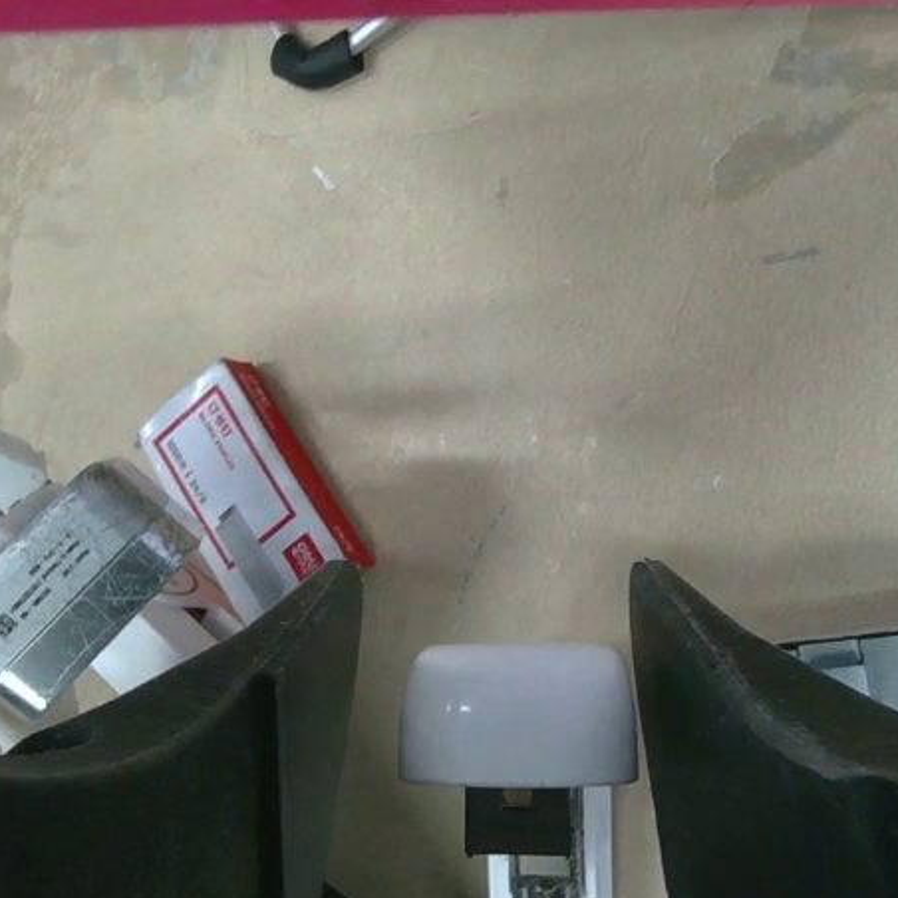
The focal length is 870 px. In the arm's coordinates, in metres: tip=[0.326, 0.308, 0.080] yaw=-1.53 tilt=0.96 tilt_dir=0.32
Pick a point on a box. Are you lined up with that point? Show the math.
Box: pixel (221, 442)
Going straight down, the gripper lands at: (599, 556)
Offset right in the picture ~ -0.097 m
Offset up in the picture ~ 0.030 m
Picture right, in the arm's axes = (cos(yaw), sin(yaw)) = (cos(-1.53), sin(-1.53)) = (0.041, -0.999)
Picture up, in the arm's axes = (-sin(yaw), cos(yaw)) = (0.999, 0.041)
Move = offset right * picture right + offset up * picture up = -0.097 * (0.041, -0.999) + 0.030 * (0.999, 0.041) = (0.026, 0.098) m
Target = tip + move = (0.326, 0.308) + (0.026, 0.098) = (0.352, 0.406) m
Length of the move = sqrt(0.026**2 + 0.098**2) = 0.101 m
Lined up (within 0.02 m)? 0.101 >= 0.02, so no
